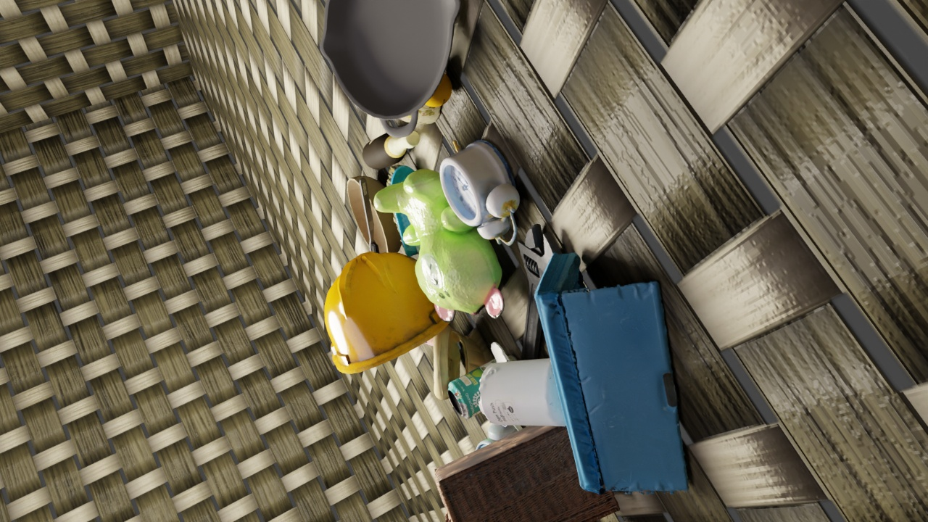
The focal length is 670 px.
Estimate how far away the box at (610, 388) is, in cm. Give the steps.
Opposite edges: (575, 253), (613, 491)
Actual span across the view ~ 23.2 cm
Span in the image = sqrt((613 - 575)**2 + (491 - 253)**2) = 241 px
Depth = focal length * actual span / span in the image = 670 * 23.2 / 241 = 64.5 cm
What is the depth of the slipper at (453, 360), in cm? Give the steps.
Opposite edges: (447, 326), (447, 398)
Actual span across the view ~ 11.2 cm
Span in the image = 398 - 326 = 72 px
Depth = focal length * actual span / span in the image = 670 * 11.2 / 72 = 104.2 cm
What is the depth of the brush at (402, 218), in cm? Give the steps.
Opposite edges: (403, 165), (407, 256)
Actual span across the view ~ 13.1 cm
Span in the image = sqrt((407 - 403)**2 + (256 - 165)**2) = 91 px
Depth = focal length * actual span / span in the image = 670 * 13.1 / 91 = 96.5 cm
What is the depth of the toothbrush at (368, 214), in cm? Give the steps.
Opposite edges: (369, 177), (378, 252)
Actual span across the view ~ 12.2 cm
Span in the image = sqrt((378 - 369)**2 + (252 - 177)**2) = 76 px
Depth = focal length * actual span / span in the image = 670 * 12.2 / 76 = 107.6 cm
